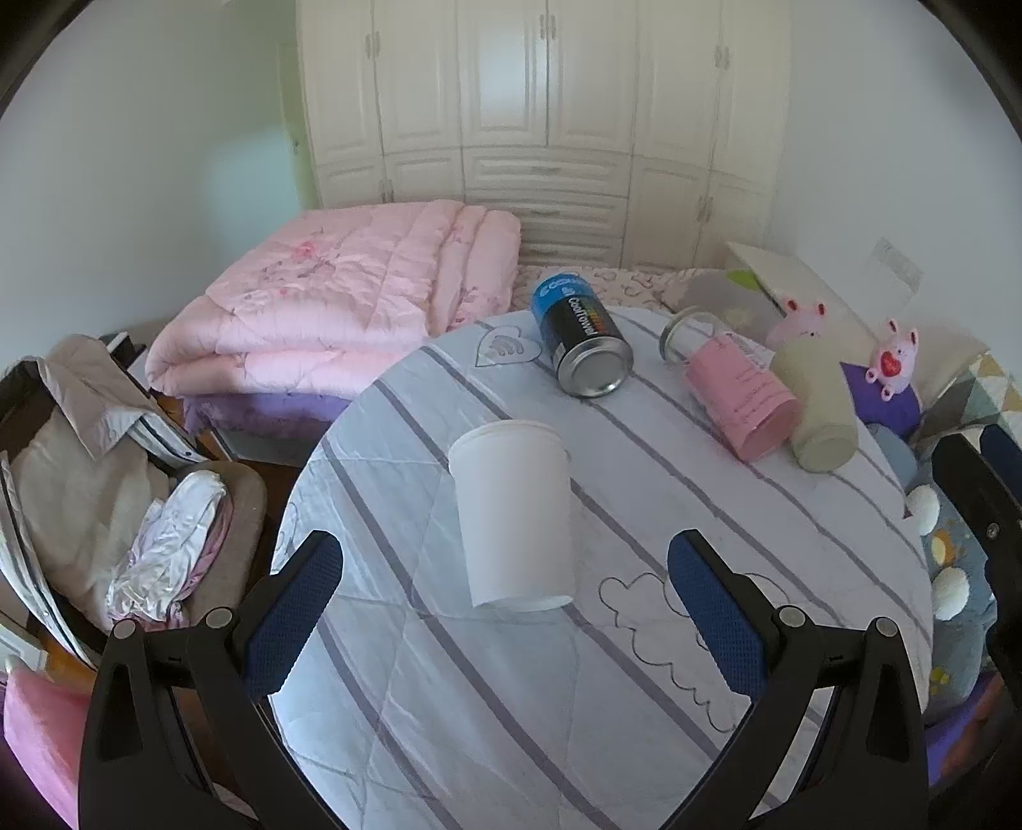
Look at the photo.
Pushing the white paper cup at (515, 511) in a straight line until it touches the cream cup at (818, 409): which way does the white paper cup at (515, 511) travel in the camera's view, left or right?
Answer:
Right
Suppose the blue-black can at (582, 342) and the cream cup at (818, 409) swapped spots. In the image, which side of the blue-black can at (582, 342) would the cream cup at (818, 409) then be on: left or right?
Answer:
Left
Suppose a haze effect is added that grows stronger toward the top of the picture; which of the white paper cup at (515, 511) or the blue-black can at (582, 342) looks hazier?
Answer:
The blue-black can
